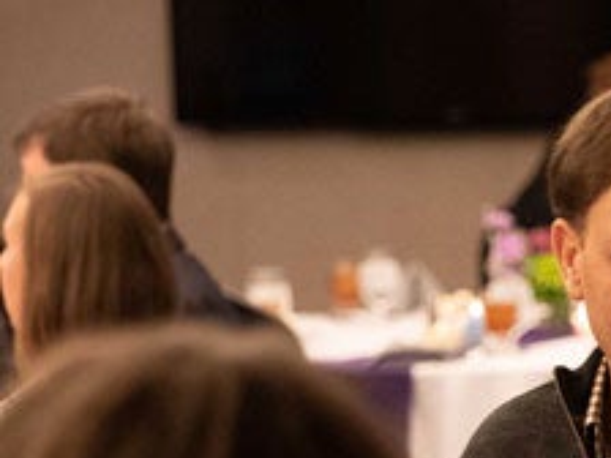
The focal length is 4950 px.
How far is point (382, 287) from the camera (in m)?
15.078
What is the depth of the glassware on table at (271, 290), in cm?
1457.8
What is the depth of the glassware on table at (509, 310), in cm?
1335.6
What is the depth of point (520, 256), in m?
14.592
